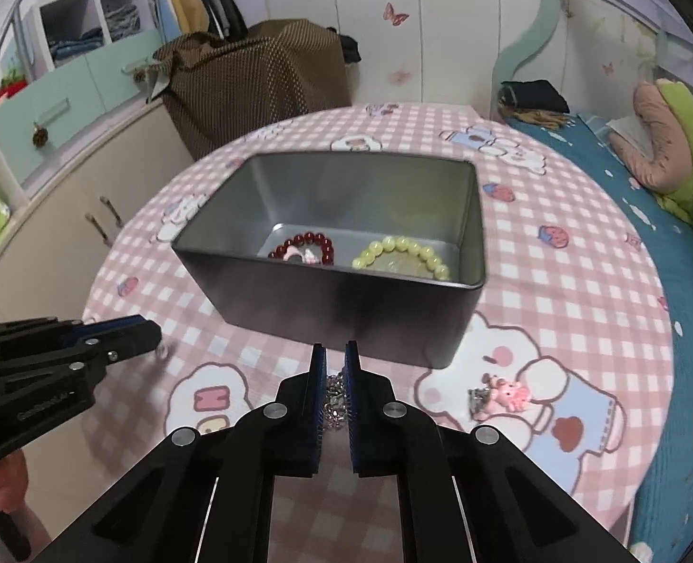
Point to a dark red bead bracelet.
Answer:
(305, 248)

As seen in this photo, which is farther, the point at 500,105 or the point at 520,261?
the point at 500,105

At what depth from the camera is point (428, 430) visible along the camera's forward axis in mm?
69

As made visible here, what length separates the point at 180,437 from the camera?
0.06 metres

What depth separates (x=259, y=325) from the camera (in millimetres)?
165

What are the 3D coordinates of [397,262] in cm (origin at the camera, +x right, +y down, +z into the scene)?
(3.2, -1.2, 18.5)

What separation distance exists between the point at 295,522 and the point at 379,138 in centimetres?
36.8

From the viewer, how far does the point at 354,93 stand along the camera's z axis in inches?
52.79

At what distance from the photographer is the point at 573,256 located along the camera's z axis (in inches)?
7.12

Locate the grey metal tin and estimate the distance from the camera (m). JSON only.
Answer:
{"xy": [338, 301], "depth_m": 0.119}

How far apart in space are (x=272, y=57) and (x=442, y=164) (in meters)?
0.76

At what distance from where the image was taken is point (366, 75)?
1258mm

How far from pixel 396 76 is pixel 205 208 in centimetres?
153.2

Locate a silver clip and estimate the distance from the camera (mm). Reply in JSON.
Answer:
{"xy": [505, 396], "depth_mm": 123}

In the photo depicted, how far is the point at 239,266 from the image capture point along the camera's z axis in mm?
121

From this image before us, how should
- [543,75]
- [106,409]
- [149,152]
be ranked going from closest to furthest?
[106,409], [149,152], [543,75]

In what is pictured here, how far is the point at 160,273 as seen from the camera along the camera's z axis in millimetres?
219

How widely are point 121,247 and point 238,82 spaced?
2.333 feet

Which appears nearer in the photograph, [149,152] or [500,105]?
[149,152]

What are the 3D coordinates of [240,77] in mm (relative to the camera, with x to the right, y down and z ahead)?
(-305, -607, 675)

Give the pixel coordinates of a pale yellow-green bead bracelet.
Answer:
(405, 256)
